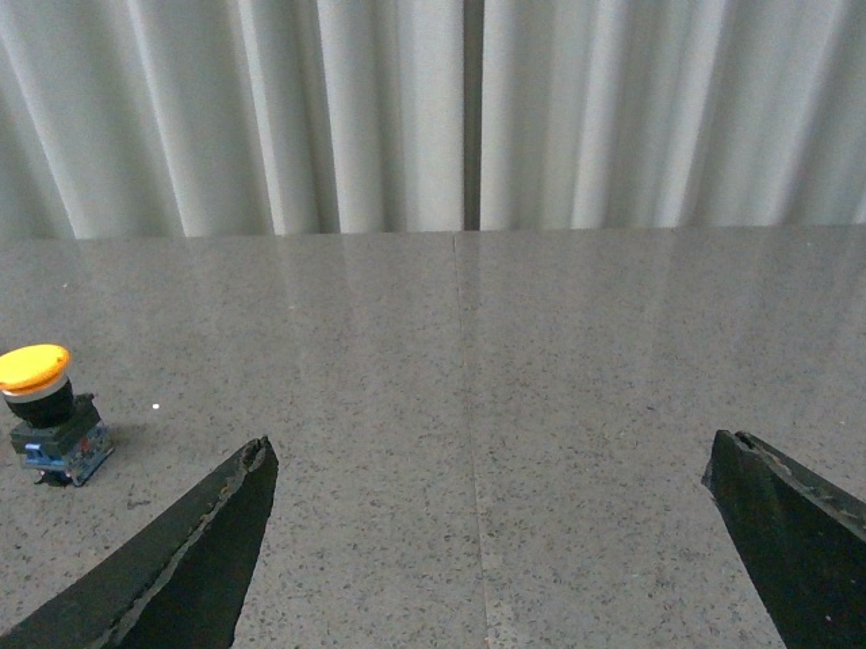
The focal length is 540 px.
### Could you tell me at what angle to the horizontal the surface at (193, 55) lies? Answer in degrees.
89°.

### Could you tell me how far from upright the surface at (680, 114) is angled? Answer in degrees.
2°.

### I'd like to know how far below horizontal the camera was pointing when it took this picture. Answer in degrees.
30°.

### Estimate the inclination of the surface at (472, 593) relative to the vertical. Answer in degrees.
90°.

